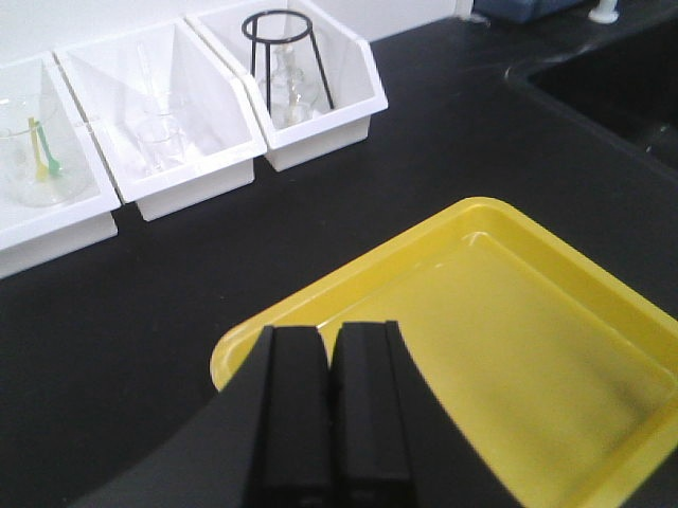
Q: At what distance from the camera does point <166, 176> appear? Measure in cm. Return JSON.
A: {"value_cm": 51.2}
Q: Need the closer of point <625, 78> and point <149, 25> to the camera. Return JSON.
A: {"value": "point <149, 25>"}
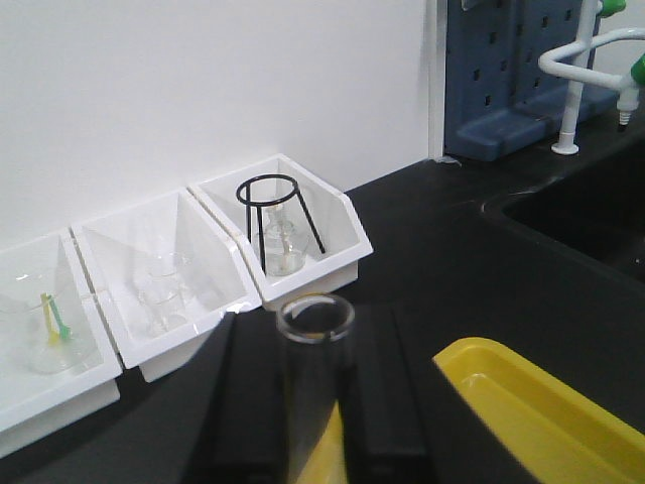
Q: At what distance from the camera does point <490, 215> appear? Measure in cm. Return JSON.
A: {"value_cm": 75.0}
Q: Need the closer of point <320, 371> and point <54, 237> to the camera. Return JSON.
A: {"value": "point <320, 371>"}
